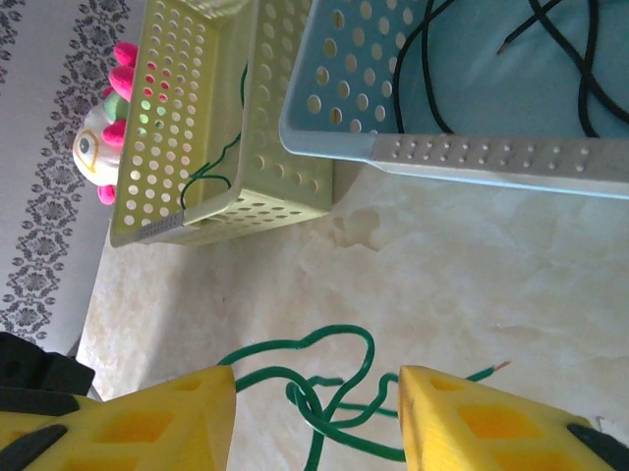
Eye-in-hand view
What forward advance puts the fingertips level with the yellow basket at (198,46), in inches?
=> 16.2
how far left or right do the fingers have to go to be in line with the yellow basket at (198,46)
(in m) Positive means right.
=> -0.129
